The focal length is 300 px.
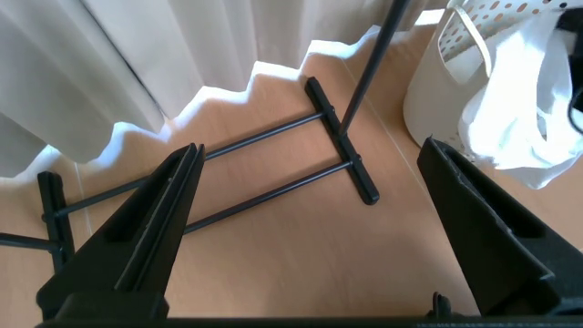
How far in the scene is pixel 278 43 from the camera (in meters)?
0.81

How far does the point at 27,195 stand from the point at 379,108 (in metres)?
0.99

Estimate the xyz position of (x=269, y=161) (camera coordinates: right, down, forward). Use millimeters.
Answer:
(-53, -6, 828)

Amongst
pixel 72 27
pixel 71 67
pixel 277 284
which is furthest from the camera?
pixel 277 284

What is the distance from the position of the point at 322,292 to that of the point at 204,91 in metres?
0.65

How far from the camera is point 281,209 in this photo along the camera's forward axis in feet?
2.56

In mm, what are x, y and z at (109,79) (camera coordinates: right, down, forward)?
(-365, -172, 607)

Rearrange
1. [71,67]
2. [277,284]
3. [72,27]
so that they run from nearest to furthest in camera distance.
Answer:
1. [72,27]
2. [71,67]
3. [277,284]

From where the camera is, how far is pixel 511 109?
1.621 ft

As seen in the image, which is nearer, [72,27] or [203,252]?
[72,27]

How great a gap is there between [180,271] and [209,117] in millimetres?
432

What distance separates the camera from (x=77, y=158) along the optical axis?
2.508 ft

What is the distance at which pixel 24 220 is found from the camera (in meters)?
0.75

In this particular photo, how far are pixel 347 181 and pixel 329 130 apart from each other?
0.515ft

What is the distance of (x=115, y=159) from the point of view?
0.82 m

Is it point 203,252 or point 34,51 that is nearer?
point 34,51

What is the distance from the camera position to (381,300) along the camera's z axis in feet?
2.29

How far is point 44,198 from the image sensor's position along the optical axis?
2.466 feet

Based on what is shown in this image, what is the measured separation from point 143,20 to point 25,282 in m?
0.67

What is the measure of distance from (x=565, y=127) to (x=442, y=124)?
0.756 ft

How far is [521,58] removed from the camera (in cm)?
50.1

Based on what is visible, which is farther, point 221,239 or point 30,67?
point 221,239

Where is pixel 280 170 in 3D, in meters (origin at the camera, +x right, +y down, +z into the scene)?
(-0.023, 0.019, 0.818)
